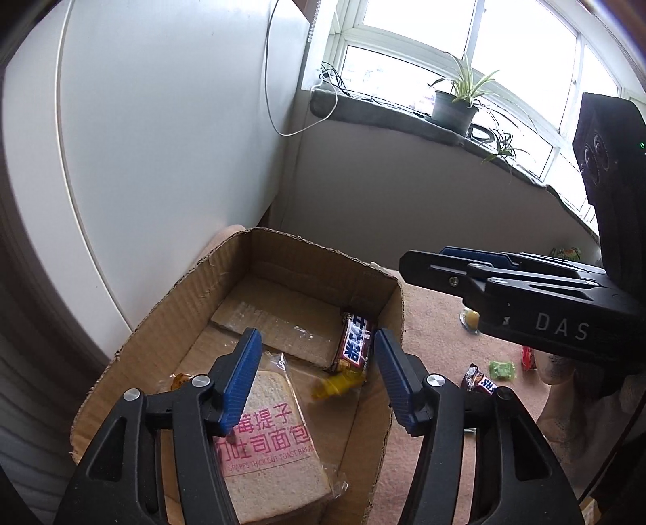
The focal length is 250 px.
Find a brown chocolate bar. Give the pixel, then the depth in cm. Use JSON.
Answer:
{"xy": [356, 343], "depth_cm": 20.7}

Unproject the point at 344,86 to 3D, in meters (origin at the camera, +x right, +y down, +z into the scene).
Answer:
(0.108, -0.748, 0.819)

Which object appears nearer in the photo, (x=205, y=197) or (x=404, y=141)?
(x=205, y=197)

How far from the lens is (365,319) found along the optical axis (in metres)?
0.231

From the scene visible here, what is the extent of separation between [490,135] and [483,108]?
0.593 metres

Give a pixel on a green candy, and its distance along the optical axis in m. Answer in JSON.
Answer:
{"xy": [502, 370], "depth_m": 0.231}

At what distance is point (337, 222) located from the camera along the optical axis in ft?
2.544

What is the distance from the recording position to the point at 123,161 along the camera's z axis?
12.5cm

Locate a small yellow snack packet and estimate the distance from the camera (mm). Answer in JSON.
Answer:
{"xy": [337, 387], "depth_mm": 180}

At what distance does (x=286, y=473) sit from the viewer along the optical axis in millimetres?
109

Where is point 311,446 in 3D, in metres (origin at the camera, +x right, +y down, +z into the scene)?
(-0.004, 0.106, 0.121)

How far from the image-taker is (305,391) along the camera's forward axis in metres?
0.188

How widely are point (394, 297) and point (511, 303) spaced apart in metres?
0.159

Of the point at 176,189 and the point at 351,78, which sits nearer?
the point at 176,189

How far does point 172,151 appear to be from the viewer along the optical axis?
0.182 meters

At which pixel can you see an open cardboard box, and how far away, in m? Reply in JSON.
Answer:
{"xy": [189, 294], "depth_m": 0.184}

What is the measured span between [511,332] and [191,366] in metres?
0.219

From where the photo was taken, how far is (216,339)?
207 millimetres

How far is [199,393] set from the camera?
0.220ft

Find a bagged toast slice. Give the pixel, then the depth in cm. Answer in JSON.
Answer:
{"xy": [270, 436], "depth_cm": 12.3}

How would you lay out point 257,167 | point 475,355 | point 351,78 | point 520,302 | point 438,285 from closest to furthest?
1. point 520,302
2. point 438,285
3. point 475,355
4. point 257,167
5. point 351,78

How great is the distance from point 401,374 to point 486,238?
86.4 centimetres
